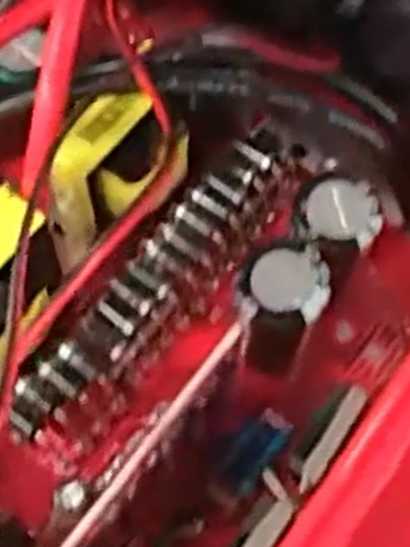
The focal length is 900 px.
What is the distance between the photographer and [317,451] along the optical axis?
0.163 meters

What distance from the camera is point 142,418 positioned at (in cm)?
18.8

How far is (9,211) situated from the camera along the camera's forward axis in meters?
0.171

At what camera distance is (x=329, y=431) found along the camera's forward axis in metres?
0.163

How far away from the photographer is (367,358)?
19.3cm

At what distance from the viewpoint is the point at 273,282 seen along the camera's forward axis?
0.543 feet

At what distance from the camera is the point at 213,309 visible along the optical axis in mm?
196

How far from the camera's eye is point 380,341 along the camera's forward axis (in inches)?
7.61

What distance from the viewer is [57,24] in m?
0.157
